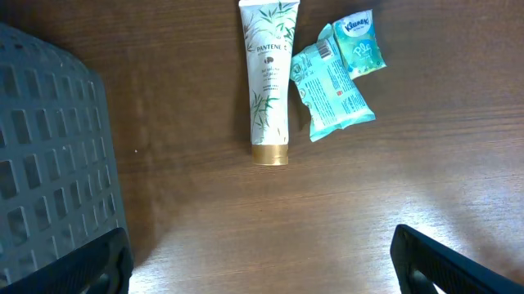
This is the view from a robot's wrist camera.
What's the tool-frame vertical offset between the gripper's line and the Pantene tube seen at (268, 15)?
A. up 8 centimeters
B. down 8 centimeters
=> A
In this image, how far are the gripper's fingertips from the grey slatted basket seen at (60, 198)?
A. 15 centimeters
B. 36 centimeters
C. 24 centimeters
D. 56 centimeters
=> C
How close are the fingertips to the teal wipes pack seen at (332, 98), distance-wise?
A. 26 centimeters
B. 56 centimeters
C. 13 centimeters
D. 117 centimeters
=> A
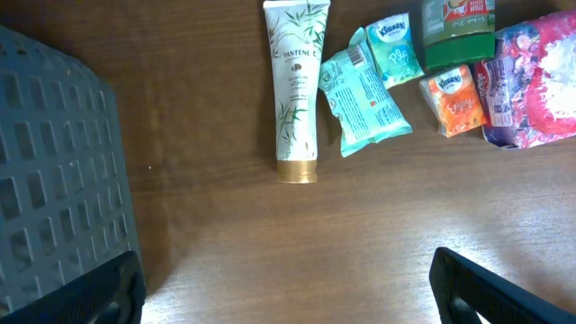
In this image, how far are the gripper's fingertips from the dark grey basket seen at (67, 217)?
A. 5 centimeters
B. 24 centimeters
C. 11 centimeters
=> B
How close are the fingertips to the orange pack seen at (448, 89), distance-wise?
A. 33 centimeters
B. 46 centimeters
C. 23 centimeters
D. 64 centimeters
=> A
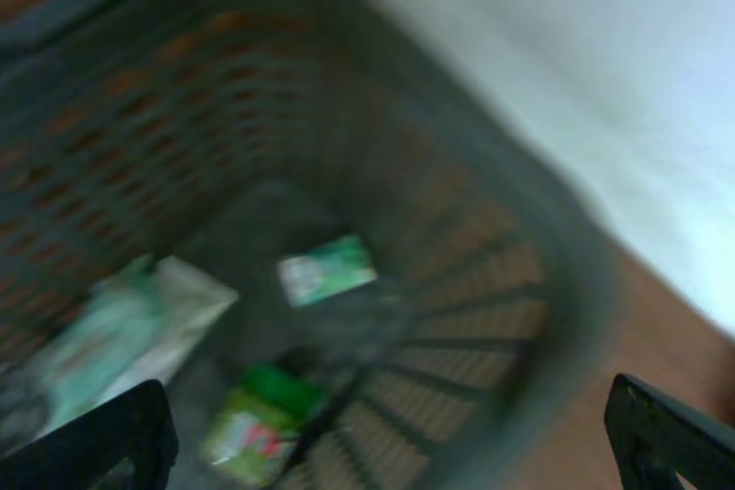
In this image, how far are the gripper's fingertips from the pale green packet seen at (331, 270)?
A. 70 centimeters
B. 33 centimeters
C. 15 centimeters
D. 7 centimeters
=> B
